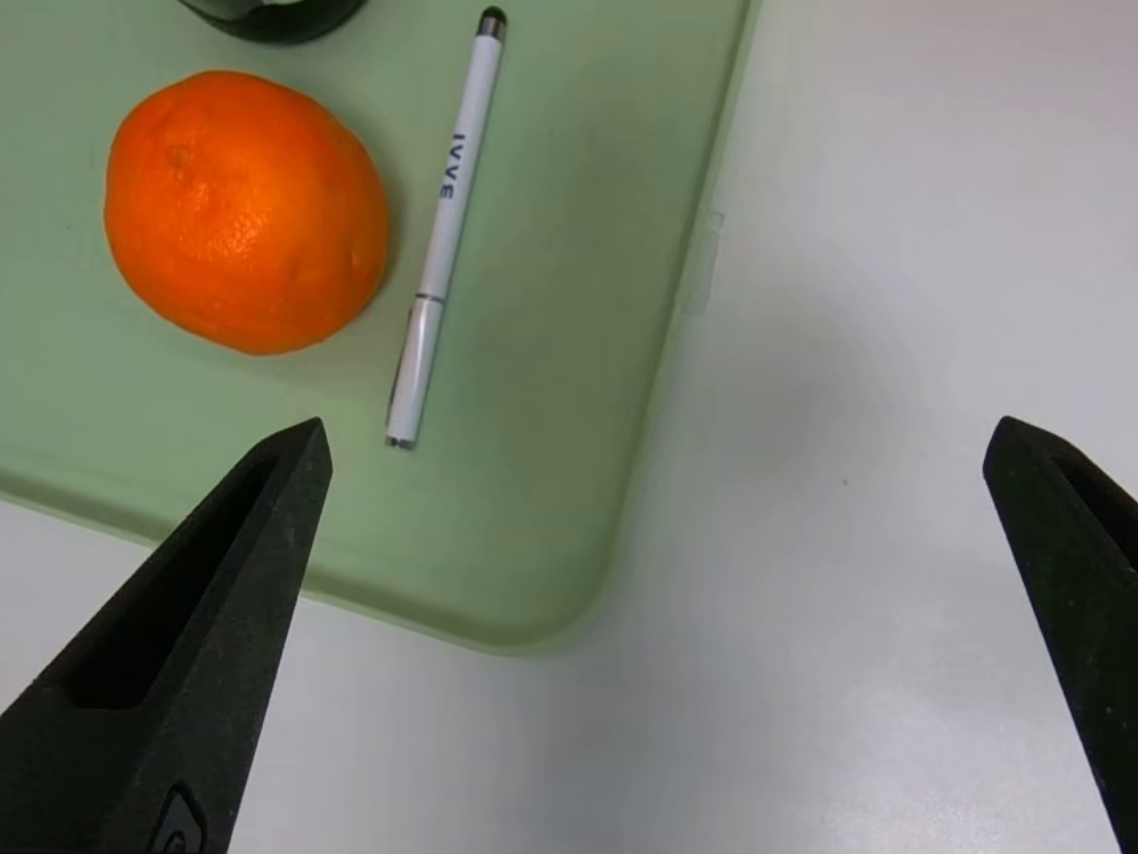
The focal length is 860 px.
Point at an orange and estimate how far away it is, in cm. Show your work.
Position in the image: (246, 217)
Edge pixels: (201, 335), (291, 89)
Size in the image = √((291 − 201)² + (335 − 89)²) = 262 px
Actual size ≈ 6.8 cm
Depth = focal length × actual size / size in the image = 860 × 6.8 / 262 = 22.3 cm
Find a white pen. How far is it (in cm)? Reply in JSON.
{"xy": [487, 44], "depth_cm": 26.2}
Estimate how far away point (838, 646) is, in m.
0.242
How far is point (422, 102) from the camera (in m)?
0.276
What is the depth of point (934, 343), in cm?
24.1
